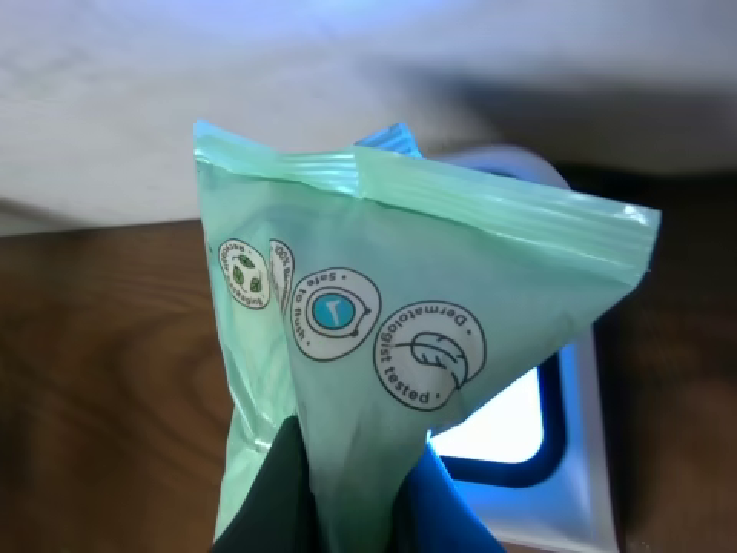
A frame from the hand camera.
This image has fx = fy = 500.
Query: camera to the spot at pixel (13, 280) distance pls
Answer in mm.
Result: 470 mm.
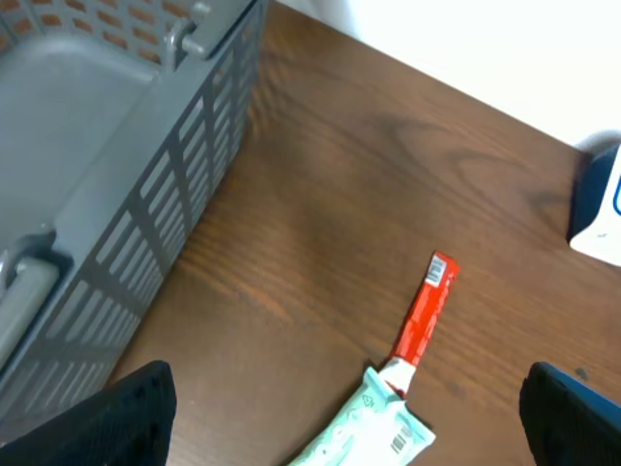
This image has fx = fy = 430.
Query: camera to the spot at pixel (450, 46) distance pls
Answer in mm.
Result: 490 mm.
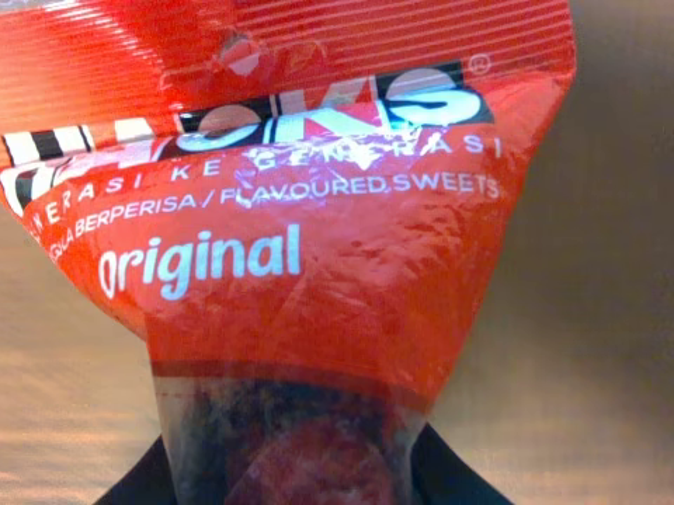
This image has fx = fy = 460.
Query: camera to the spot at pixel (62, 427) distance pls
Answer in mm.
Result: 130 mm.
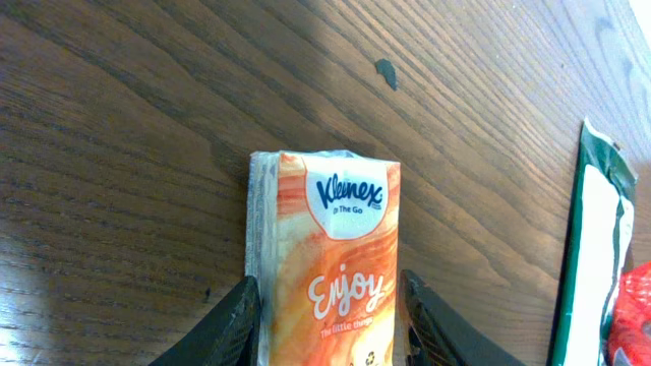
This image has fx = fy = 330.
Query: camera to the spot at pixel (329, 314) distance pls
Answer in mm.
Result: 85 mm.
